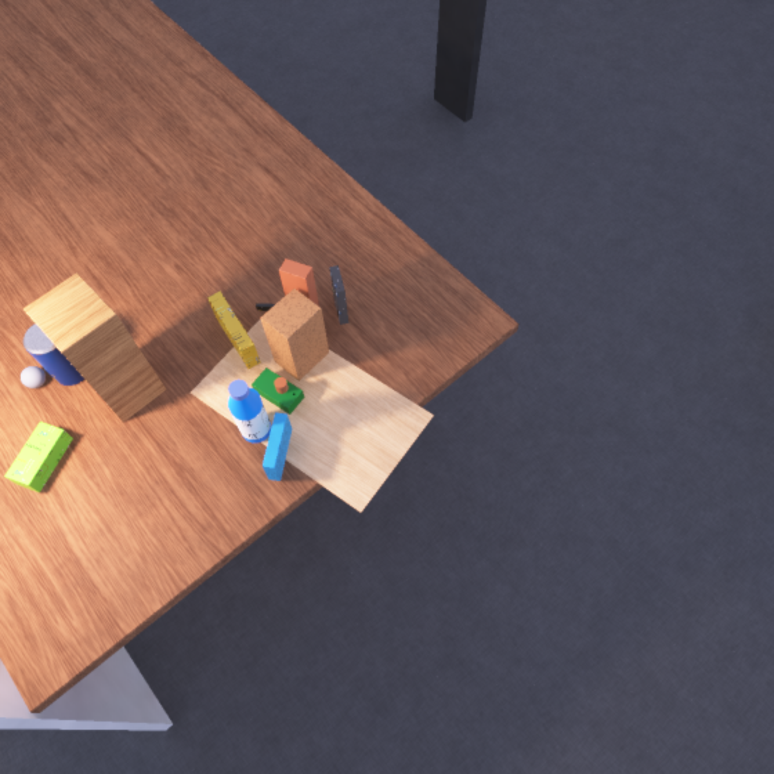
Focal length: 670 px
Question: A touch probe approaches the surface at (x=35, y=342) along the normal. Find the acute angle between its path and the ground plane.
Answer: 89 degrees

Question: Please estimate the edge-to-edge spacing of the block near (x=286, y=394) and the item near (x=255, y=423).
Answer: 28 millimetres

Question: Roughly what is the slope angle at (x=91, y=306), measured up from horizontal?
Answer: 0 degrees

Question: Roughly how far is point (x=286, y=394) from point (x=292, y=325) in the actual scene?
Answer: 138 millimetres

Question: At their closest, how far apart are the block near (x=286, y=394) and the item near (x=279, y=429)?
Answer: 26 millimetres

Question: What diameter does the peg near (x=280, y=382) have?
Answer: 21 millimetres

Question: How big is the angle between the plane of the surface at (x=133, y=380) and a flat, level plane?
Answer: 90 degrees

